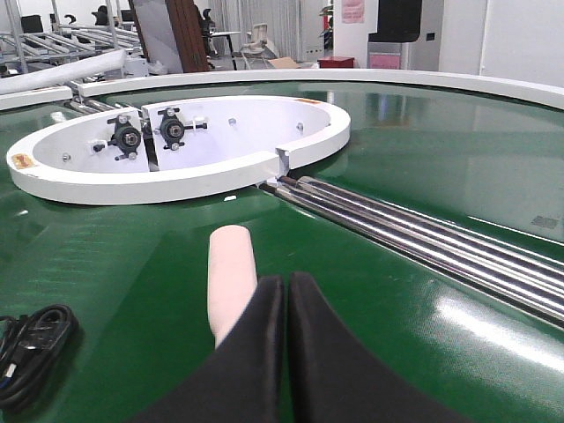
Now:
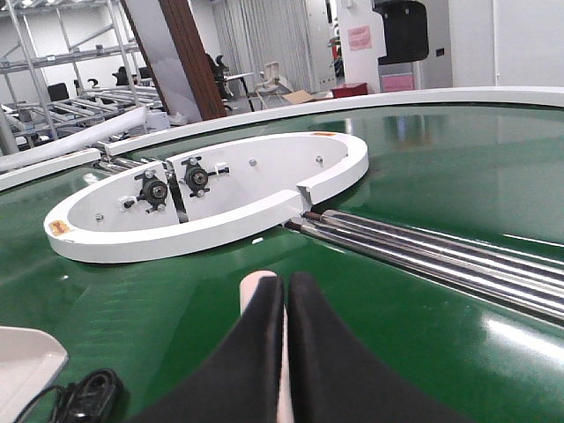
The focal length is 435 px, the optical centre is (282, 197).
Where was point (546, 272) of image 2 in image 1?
[510, 257]
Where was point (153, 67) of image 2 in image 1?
[137, 10]
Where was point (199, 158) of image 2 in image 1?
[177, 109]
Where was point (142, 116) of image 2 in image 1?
[120, 60]
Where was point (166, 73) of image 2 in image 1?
[150, 19]
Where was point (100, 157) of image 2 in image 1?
[72, 97]
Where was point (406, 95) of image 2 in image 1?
[392, 74]
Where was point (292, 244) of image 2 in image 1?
[264, 205]
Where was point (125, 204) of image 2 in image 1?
[95, 148]
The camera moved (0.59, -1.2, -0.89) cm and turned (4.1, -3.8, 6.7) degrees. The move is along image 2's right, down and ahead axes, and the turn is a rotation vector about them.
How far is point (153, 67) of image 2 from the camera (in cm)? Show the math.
Match in image 1: (137, 10)
Lens distortion: small
Without the rotation = (137, 10) rotated by (-4.1, 3.8, -6.7) degrees = (154, 65)
Disparity in y = 65 - 67 = -2 px, too small to triangulate
Estimated depth ≈ 231.8 cm
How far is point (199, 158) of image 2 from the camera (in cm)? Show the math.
Match in image 1: (177, 109)
Lens distortion: small
Without the rotation = (177, 109) rotated by (-4.1, 3.8, -6.7) degrees = (201, 153)
Disparity in y = 153 - 158 = -5 px, too small to triangulate
Estimated depth ≈ 114.1 cm
